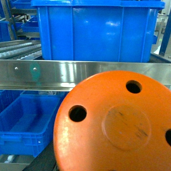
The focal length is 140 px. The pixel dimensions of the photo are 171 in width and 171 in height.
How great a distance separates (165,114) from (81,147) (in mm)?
46

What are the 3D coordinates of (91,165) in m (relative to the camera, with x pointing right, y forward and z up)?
(0.003, 0.064, -0.037)

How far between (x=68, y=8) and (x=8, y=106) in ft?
2.58

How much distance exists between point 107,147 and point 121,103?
24mm

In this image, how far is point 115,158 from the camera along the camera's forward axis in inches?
2.56

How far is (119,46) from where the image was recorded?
0.40 m

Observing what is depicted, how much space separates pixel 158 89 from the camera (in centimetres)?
8.1

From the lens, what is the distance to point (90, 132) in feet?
0.23

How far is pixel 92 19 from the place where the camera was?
0.38m

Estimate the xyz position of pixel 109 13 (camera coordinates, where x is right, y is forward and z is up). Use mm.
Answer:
(63, 372, 186)

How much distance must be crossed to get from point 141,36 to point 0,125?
2.836 ft

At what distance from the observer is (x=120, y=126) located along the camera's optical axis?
72 mm

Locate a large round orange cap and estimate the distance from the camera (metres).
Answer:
(125,128), 0.071 metres

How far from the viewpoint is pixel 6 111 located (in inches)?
34.97

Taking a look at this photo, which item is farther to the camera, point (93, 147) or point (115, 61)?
point (115, 61)

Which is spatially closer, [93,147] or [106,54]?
[93,147]

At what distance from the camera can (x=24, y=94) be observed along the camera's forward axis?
3.562 ft
